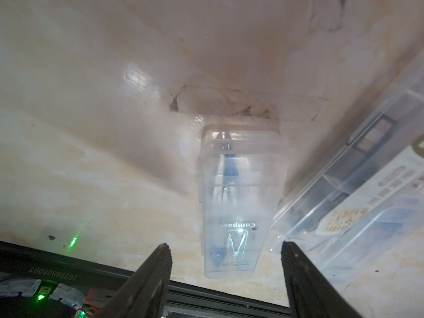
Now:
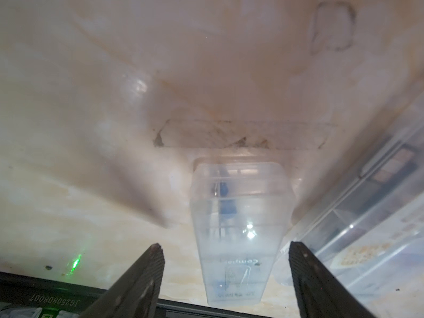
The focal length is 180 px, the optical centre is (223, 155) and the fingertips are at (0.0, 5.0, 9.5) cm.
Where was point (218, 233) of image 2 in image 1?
[221, 195]
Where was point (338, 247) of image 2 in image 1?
[324, 211]
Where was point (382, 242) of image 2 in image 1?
[361, 207]
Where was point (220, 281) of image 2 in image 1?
[219, 248]
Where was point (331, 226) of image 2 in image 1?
[319, 192]
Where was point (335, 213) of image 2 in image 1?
[324, 178]
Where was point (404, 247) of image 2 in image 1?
[379, 216]
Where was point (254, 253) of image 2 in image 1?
[252, 216]
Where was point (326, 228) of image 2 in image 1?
[314, 195]
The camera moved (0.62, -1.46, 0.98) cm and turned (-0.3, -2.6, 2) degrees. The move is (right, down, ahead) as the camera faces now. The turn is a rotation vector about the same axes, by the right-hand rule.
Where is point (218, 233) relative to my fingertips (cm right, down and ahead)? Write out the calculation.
In image 1: (221, 195)
Lens distortion: small
Corrected for the turn = (221, 195) rotated by (0.3, 2.6, -2) degrees = (231, 194)
Parallax in y = 194 - 233 = -39 px
Pixels from centre = 194 - 155 = 39 px
Depth = (focal length · move down - pixels from centre · move ahead) / parallax = (180 · (-1.46) - 39 · 0.98) / (-39) = (-262.8 - 38.22) / (-39) = -301.02 / (-39) = 7.7 cm
Right of the camera = (x - centre x) · depth / focal length = (218 - 223) · 7.7 / 180 = -0.2 cm
Down from the camera = (y - centre y) · depth / focal length = (233 - 155) · 7.7 / 180 = 3.3 cm
Offset = (right, down, depth) - fingertips = (-0.2, 3.3, 7.7) - (0.0, 5.0, 9.5) = (-0.2, -1.7, -1.8) cm
Between the fingers? no
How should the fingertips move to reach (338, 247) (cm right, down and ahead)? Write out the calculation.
In image 1: (324, 211)
Lens distortion: small
Corrected for the turn = (324, 211) rotated by (0.3, 2.6, -2) degrees = (337, 208)
Parallax in y = 208 - 247 = -39 px
Pixels from centre = 208 - 155 = 53 px
Depth = (focal length · move down - pixels from centre · move ahead) / parallax = (180 · (-1.46) - 53 · 0.98) / (-39) = (-262.8 - 51.94) / (-39) = -314.74 / (-39) = 8.1 cm
Right of the camera ≈ 5.2 cm
Down from the camera ≈ 3.9 cm
Offset = (right, down, depth) - fingertips = (5.2, 3.9, 8.1) - (0.0, 5.0, 9.5) = (5.2, -1.1, -1.4) cm
Between the fingers? no
